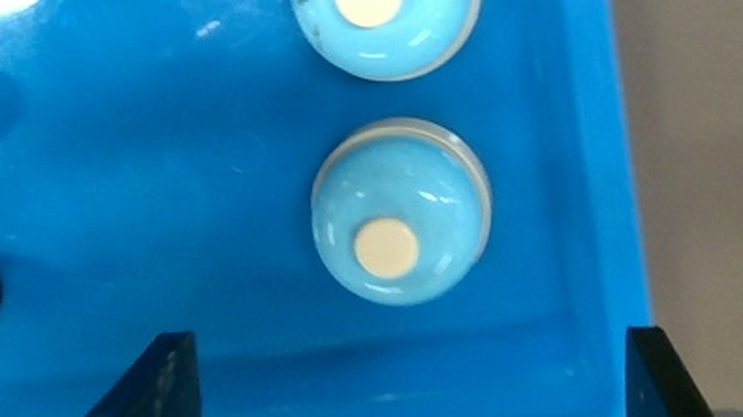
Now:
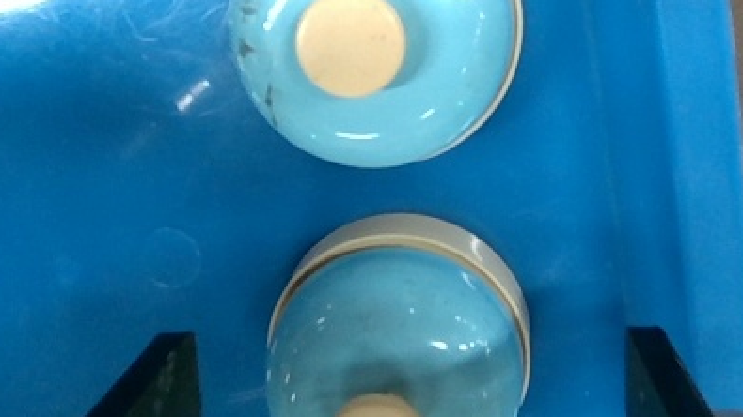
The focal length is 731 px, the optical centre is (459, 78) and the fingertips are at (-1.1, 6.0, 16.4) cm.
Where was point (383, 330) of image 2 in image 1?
[389, 181]
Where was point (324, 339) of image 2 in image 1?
[351, 188]
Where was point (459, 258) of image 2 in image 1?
[441, 143]
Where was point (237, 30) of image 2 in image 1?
out of view
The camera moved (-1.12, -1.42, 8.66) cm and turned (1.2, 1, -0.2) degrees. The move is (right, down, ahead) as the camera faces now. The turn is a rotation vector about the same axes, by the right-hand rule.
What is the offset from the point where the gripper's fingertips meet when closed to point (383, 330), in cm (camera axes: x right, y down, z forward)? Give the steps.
Match in image 1: (389, 181)
Lens distortion: small
Without the rotation = (389, 181) rotated by (-1.2, -1, 0.2) degrees = (375, 197)
Parallax in y = 197 − 330 = -133 px
Pixels from centre = 197 − 78 = 119 px
Depth = (focal length × move down − pixels from centre × move ahead) / parallax = (731 × (-1.42) − 119 × 8.66) / (-133) = (-1038.02 − 1030.54) / (-133) = -2068.56 / (-133) = 15.6 cm
Right of the camera = (x − centre x) × depth / focal length = (383 − 459) × 15.6 / 731 = -1.6 cm
Down from the camera = (y − centre y) × depth / focal length = (330 − 78) × 15.6 / 731 = 5.4 cm
From the fingertips = (right, down, depth) − fingertips = (-1.6, 5.4, 15.6) − (-1.1, 6.0, 16.4) = (-0.5, -0.6, -0.8) cm
Between the fingers? yes
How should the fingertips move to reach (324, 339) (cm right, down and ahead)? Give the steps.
Match in image 1: (351, 188)
Lens distortion: small
Without the rotation = (351, 188) rotated by (-1.2, -1, 0.2) degrees = (337, 204)
Parallax in y = 204 − 339 = -135 px
Pixels from centre = 204 − 78 = 126 px
Depth = (focal length × move down − pixels from centre × move ahead) / parallax = (731 × (-1.42) − 126 × 8.66) / (-135) = (-1038.02 − 1091.16) / (-135) = -2129.18 / (-135) = 15.8 cm
Right of the camera = (x − centre x) × depth / focal length = (324 − 459) × 15.8 / 731 = -2.9 cm
Down from the camera = (y − centre y) × depth / focal length = (339 − 78) × 15.8 / 731 = 5.6 cm
From the fingertips = (right, down, depth) − fingertips = (-2.9, 5.6, 15.8) − (-1.1, 6.0, 16.4) = (-1.8, -0.4, -0.6) cm
Between the fingers? yes
